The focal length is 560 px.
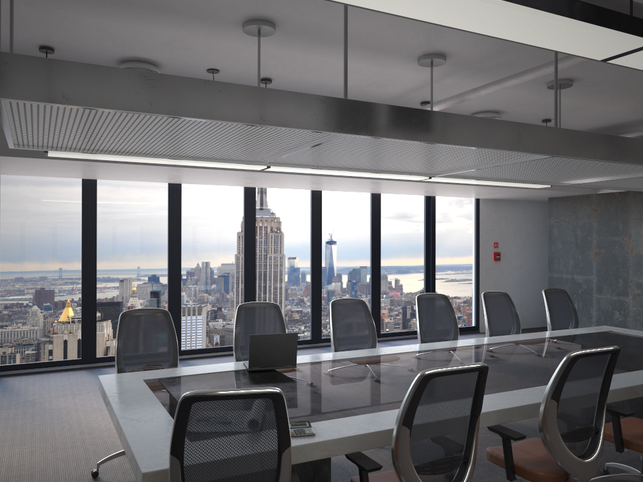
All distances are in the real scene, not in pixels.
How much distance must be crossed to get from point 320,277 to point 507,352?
460 cm

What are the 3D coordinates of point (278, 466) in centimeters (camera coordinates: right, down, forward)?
(-17, 91, 226)

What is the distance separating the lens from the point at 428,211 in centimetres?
1020

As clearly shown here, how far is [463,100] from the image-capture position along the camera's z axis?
554 centimetres

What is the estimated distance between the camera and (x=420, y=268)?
10.1 metres

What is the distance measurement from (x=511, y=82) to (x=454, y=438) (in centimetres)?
341

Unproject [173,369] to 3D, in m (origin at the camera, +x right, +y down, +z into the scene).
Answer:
(-1.11, 0.97, 4.21)

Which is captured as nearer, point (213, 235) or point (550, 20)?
point (550, 20)

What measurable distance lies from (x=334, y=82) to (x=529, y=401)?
3.68 meters

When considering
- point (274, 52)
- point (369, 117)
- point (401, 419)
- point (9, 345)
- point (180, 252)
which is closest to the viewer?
point (401, 419)

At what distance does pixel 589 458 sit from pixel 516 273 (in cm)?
842

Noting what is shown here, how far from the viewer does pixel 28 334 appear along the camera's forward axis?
7.29 metres

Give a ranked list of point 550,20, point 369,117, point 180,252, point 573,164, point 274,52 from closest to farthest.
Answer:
point 550,20 < point 369,117 < point 573,164 < point 274,52 < point 180,252

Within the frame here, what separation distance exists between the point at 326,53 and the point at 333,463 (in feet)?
11.1

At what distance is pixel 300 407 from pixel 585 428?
1585 mm

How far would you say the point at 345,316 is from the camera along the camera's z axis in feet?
17.4

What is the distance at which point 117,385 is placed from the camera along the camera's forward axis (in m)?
3.73

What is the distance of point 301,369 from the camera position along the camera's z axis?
4.24m

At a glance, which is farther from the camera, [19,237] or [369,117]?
[19,237]

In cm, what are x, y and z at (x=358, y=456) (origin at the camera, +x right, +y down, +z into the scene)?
(18, 107, 279)

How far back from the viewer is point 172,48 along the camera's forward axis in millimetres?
4755

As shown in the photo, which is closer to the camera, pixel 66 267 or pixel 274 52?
pixel 274 52

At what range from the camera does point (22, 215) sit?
7251mm
